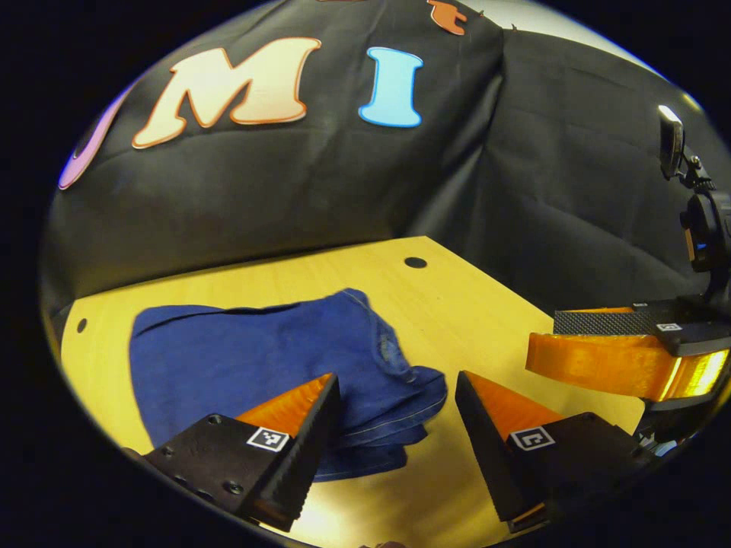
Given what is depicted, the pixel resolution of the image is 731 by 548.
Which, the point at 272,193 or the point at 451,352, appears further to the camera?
the point at 272,193

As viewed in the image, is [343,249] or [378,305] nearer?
[378,305]

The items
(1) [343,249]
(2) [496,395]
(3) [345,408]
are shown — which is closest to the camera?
(2) [496,395]

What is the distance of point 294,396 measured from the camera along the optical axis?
0.114m

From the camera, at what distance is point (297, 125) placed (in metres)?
0.365

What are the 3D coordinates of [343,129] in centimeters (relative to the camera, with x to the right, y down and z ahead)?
(-5.3, -31.5, 39.1)

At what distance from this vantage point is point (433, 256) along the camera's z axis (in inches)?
20.33

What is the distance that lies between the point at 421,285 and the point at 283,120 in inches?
17.08

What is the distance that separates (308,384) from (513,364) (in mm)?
232

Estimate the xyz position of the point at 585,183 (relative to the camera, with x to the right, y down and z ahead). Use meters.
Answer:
(0.503, -0.254, 0.357)

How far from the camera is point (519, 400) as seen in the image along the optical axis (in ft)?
0.289

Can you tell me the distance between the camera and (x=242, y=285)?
0.433 m

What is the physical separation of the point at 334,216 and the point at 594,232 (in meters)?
0.623

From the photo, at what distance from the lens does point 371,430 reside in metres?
0.149

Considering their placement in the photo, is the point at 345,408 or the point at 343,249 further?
the point at 343,249

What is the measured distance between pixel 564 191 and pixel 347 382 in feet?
2.147

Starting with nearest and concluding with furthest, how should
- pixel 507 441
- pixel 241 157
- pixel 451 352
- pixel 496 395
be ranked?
pixel 507 441 < pixel 496 395 < pixel 451 352 < pixel 241 157

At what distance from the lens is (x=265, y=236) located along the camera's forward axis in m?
0.474

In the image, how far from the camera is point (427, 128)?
0.451 meters

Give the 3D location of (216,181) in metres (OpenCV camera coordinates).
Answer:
(-0.284, -0.192, 0.362)

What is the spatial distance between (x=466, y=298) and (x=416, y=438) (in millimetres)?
262

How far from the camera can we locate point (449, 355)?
0.252m

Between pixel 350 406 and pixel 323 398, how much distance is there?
6.0 cm
